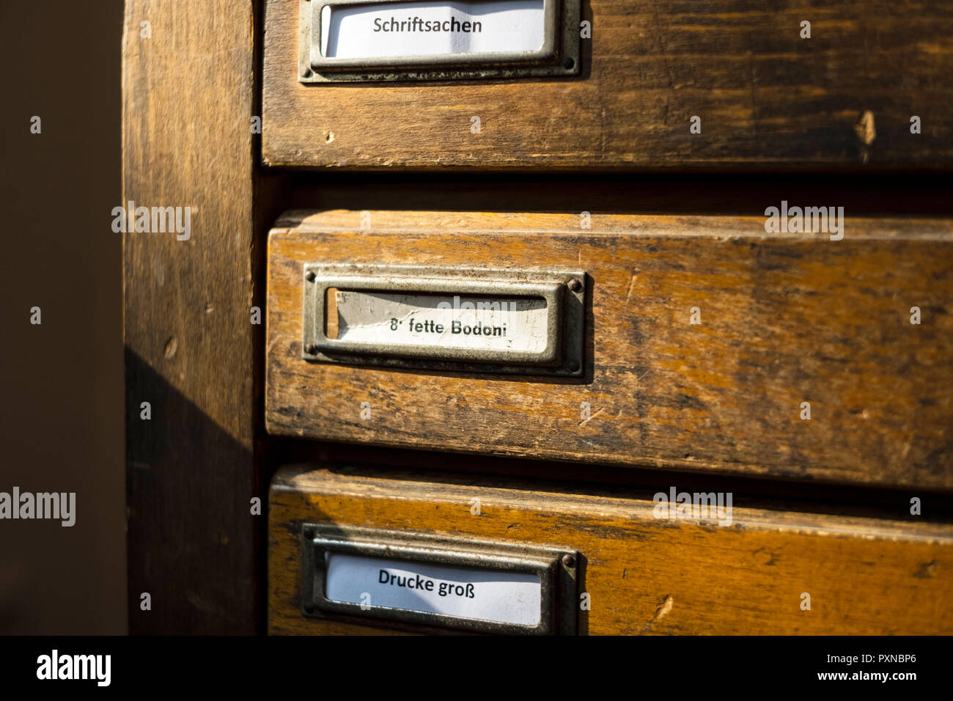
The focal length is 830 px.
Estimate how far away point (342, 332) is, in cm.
23.0
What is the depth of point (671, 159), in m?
0.211
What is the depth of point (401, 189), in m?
0.239
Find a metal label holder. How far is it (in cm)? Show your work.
Pixel: (450, 283)
Edges: (304, 309), (584, 323)
Size in the image = sqrt((584 - 304)^2 + (323 - 309)^2) = 280 px
Physical size ≈ 7.5 cm
Distance = focal length * physical size / size in the image = 830 * 7.5 / 280 = 22.2 cm
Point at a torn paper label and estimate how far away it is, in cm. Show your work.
Pixel: (443, 320)
Edges: (329, 311), (546, 326)
Size in the image = sqrt((546 - 329)^2 + (326 - 311)^2) = 218 px
Physical size ≈ 5.8 cm
Distance = focal length * physical size / size in the image = 830 * 5.8 / 218 = 22.1 cm
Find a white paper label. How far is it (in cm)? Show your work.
Pixel: (434, 589)
Edges: (327, 575), (540, 602)
Size in the image = sqrt((540 - 327)^2 + (602 - 575)^2) = 215 px
Physical size ≈ 6.0 cm
Distance = focal length * physical size / size in the image = 830 * 6.0 / 215 = 23.2 cm
